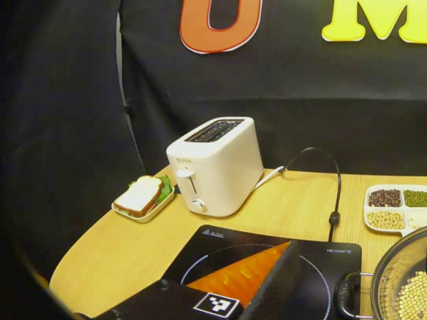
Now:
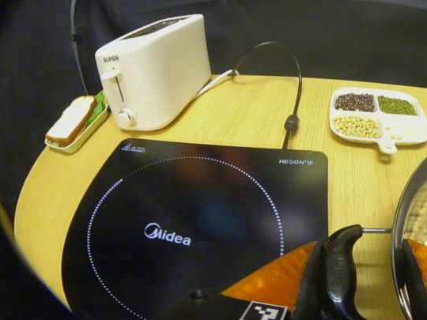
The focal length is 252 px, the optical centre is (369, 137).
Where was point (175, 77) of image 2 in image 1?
[236, 174]
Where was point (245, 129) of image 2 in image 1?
[297, 222]
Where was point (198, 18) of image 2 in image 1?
[250, 123]
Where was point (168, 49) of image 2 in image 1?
[230, 155]
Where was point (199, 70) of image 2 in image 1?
[255, 167]
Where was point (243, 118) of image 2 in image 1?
[295, 211]
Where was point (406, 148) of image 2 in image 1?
hidden
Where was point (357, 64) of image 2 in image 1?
[389, 154]
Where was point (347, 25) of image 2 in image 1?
[377, 122]
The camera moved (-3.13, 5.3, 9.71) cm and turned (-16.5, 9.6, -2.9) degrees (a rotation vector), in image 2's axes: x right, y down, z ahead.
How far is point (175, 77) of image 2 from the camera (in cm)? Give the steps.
In image 1: (236, 174)
Lens distortion: too large to triangulate
Depth by eye ≈ 29.0 cm
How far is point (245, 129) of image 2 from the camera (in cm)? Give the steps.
In image 1: (297, 222)
Lens distortion: too large to triangulate
Depth by eye ≈ 32.0 cm
